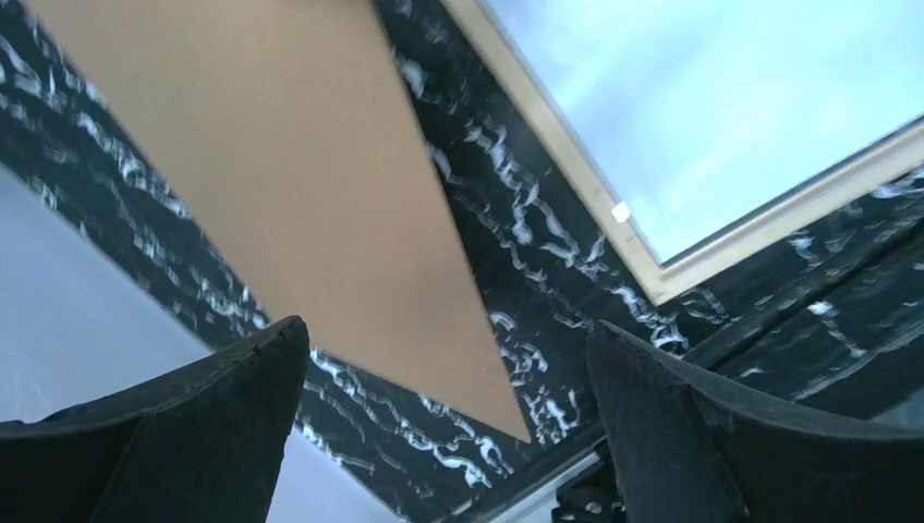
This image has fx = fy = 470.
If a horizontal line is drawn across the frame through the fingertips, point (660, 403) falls below it.
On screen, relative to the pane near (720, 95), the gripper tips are lower.
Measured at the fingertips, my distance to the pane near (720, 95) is 32 cm.
